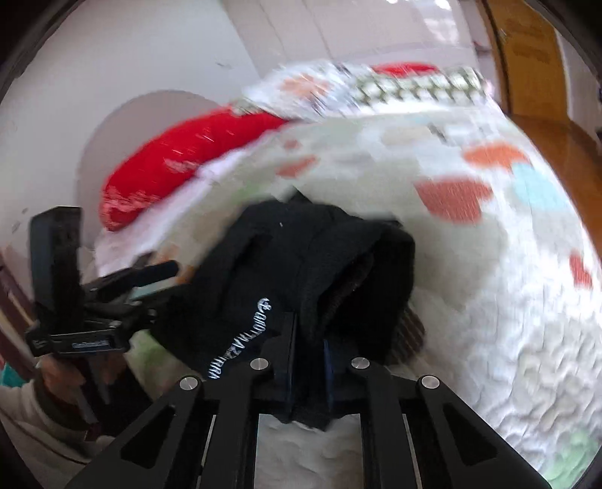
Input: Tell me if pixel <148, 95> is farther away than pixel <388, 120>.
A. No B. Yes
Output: B
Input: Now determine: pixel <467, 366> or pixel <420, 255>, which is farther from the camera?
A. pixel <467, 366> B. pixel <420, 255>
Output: B
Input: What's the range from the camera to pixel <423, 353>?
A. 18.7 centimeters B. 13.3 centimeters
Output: B
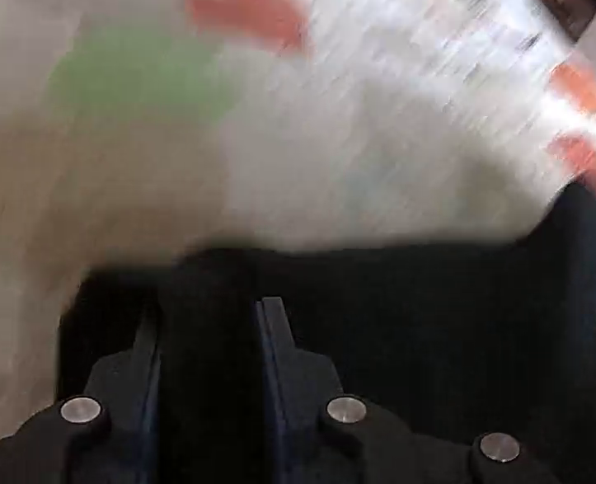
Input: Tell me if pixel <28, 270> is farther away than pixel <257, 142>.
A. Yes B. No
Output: B
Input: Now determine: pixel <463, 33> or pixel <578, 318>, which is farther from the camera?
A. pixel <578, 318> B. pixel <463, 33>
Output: B
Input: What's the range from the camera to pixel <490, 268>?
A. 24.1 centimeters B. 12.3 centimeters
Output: A
